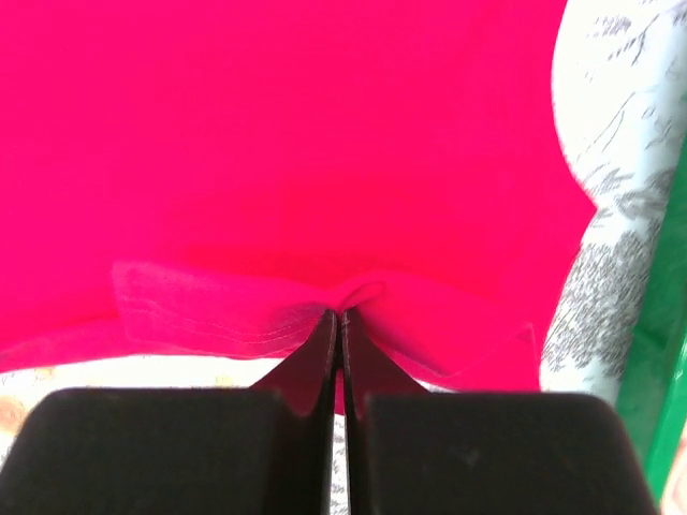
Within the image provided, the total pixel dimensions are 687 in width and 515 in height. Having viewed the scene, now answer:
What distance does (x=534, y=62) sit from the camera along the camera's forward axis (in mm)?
217

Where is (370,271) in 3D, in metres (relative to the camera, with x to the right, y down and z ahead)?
(0.016, 0.006, 0.249)

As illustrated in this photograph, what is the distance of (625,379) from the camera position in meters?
0.25

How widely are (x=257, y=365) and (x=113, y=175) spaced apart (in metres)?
0.15

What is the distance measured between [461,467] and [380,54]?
0.751 feet

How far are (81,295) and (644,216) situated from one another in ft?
1.14

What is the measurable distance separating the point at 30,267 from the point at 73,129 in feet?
0.32

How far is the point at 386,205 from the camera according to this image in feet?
0.80

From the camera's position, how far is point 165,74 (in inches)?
9.36

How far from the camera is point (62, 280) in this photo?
0.28 m

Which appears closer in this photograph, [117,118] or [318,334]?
[318,334]

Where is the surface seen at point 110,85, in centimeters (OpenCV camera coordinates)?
(-13.6, -10.3, 24.3)

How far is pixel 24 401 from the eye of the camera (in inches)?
12.48

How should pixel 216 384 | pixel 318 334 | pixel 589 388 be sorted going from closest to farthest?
pixel 318 334 → pixel 589 388 → pixel 216 384

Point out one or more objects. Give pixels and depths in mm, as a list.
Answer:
- red shirt (322, 140): 237 mm

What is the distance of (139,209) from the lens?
261mm

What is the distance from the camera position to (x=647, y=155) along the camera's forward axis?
8.81 inches

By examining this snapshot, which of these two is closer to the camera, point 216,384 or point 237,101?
point 237,101
